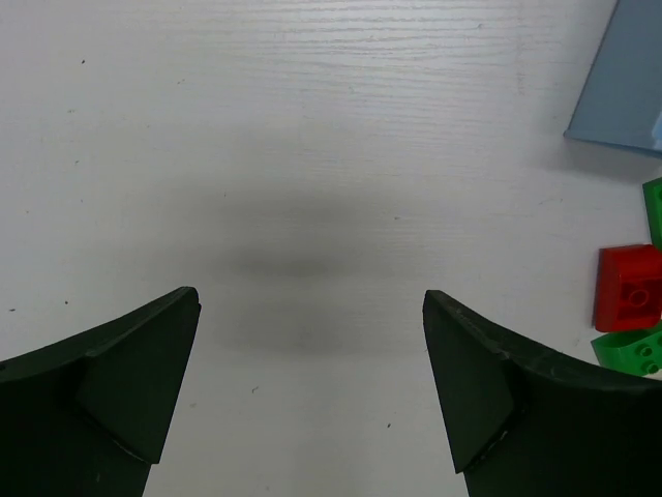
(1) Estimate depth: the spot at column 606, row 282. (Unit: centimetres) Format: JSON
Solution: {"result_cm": 27.9}
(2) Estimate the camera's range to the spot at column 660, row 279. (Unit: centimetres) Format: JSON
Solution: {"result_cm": 26.6}
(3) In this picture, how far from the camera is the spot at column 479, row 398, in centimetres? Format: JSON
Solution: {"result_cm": 9.5}
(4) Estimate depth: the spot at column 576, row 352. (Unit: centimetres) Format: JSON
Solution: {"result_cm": 31.0}
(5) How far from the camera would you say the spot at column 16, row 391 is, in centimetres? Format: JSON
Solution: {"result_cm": 6.4}
